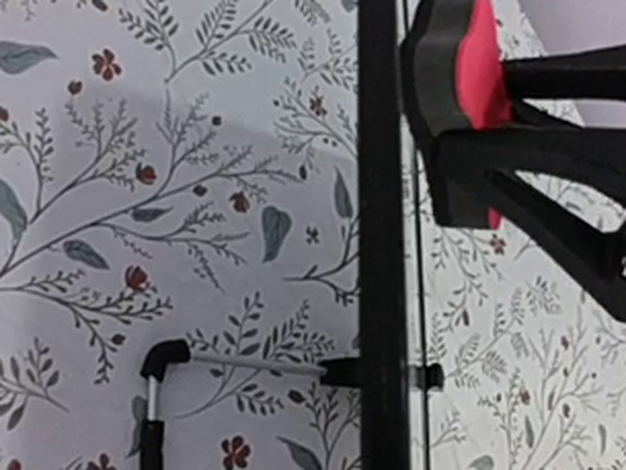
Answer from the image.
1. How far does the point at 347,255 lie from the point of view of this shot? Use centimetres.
40.8 centimetres
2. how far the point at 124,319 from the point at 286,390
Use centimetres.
9.3 centimetres
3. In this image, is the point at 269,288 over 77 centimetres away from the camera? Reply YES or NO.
NO
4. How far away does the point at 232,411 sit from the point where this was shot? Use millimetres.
327 millimetres
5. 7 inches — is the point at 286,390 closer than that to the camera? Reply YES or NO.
NO
